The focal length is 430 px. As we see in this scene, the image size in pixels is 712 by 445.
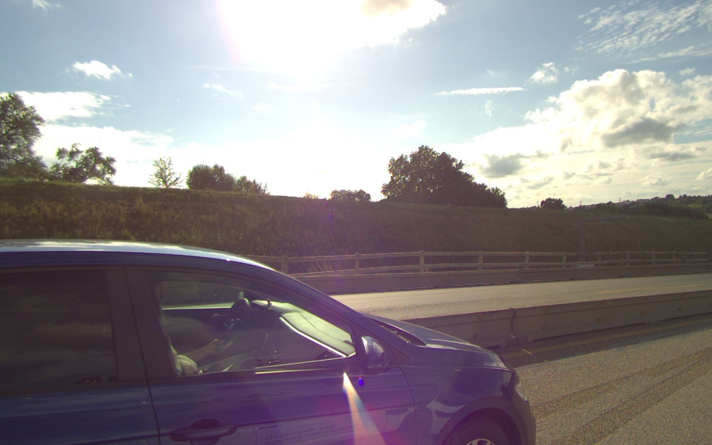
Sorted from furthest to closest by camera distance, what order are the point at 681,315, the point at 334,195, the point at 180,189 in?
the point at 334,195 > the point at 180,189 > the point at 681,315

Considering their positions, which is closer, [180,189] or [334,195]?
[180,189]

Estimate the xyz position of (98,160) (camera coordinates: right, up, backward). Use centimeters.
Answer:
(-3240, 753, -5270)

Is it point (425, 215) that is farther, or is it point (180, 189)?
point (425, 215)

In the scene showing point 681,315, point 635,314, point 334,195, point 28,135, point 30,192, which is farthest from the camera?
point 334,195

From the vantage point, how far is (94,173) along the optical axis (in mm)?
53857

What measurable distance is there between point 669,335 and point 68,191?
160 feet

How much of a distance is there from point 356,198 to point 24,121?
44.2 m

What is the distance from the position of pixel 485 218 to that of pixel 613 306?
70.3 metres

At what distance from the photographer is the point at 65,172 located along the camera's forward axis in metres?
52.0

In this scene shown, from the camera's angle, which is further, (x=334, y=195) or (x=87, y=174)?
(x=334, y=195)

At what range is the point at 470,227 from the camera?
6990 cm

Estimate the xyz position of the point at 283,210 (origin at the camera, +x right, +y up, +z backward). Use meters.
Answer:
(-8.87, 1.41, -52.31)

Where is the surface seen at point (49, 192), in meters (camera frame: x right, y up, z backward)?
(-30.14, 2.89, -40.90)

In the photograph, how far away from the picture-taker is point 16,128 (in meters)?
50.0

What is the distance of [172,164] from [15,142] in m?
20.0

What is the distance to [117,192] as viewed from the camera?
146 feet

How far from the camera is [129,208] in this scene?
1688 inches

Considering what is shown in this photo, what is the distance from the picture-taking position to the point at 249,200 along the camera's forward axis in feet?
174

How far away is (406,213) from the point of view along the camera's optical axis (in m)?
65.6

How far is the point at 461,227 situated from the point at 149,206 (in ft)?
150

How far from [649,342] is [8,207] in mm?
45968

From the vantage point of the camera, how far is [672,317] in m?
8.60
